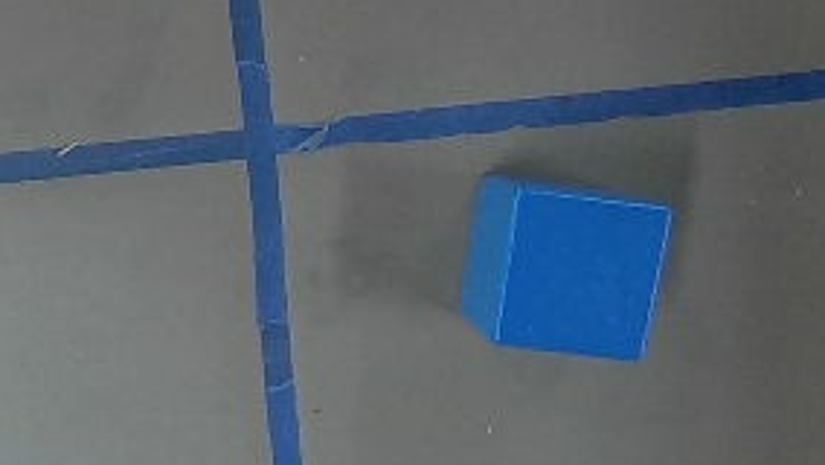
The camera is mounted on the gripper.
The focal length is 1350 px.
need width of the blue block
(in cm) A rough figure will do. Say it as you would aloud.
six centimetres

